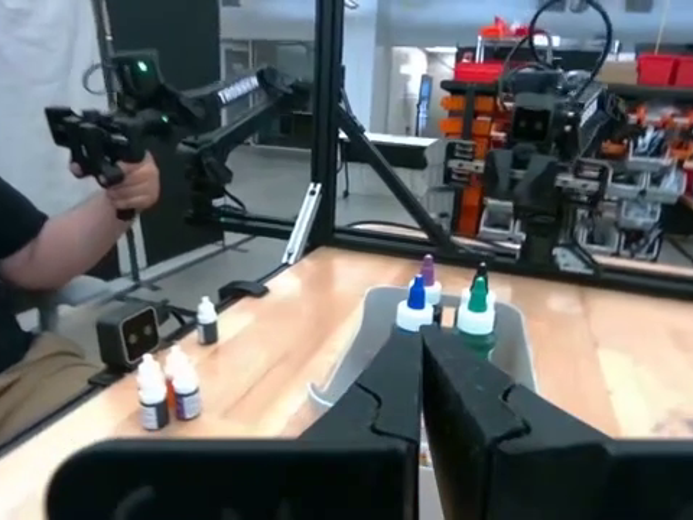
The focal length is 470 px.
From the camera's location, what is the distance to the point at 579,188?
519 millimetres

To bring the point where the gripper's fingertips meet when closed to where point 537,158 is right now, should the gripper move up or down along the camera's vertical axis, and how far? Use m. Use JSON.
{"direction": "up", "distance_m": 0.133}

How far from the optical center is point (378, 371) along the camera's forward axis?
0.079 m

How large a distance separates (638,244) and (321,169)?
5.982 ft

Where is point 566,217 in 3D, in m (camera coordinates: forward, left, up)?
(0.680, -0.330, 0.064)

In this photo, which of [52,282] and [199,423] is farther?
[52,282]

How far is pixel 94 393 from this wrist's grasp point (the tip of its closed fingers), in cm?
38.0

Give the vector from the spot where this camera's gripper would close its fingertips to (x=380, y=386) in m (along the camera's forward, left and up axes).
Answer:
(-0.035, 0.012, -0.001)

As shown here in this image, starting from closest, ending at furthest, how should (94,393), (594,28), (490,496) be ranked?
(490,496) < (94,393) < (594,28)

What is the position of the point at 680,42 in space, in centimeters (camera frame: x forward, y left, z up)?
(348.6, -262.1, 170.6)

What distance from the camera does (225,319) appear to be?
0.536 m

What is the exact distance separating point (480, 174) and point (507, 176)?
0.053m

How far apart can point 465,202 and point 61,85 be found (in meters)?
1.979

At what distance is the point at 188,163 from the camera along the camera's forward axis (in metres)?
0.835

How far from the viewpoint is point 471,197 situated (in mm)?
2474

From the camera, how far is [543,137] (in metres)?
0.519

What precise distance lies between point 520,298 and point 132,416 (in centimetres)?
48.3

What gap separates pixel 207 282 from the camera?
264.2 centimetres

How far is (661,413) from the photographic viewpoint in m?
0.393

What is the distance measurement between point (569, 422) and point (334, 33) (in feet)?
2.449

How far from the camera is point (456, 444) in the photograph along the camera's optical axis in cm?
7.4

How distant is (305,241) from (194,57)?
2.476m

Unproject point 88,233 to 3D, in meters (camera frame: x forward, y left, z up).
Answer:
(0.721, 0.385, 0.040)

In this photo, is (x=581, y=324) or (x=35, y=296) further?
(x=35, y=296)

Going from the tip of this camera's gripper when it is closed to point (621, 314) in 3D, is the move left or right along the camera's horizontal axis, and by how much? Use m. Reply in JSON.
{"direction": "right", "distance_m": 0.341}

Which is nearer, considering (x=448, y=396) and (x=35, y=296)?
(x=448, y=396)

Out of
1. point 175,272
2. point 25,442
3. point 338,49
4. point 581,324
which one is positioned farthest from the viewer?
point 175,272
